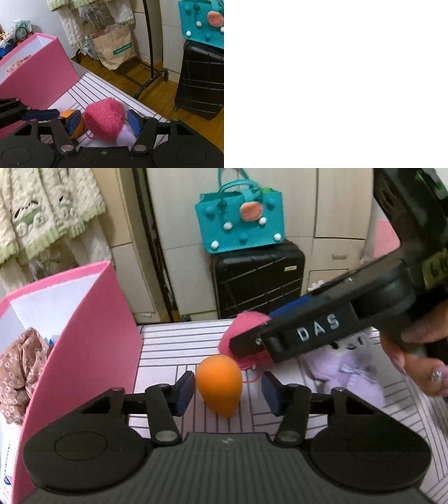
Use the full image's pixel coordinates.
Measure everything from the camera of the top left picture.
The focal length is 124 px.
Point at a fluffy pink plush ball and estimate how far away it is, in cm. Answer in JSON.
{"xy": [105, 118], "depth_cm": 14.9}
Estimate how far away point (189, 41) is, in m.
0.47
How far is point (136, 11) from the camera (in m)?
0.88
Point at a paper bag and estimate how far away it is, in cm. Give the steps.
Pixel: (114, 47)
Edge pixels: (96, 53), (132, 39)
Size in pixels = √((132 - 96)² + (53 - 39)²) = 39 px
Actual size ≈ 32.3 cm
Depth = focal length × actual size / size in pixels = 124 × 32.3 / 39 = 102.7 cm
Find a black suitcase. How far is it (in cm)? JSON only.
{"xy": [204, 82], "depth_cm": 47.4}
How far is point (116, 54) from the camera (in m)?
0.96
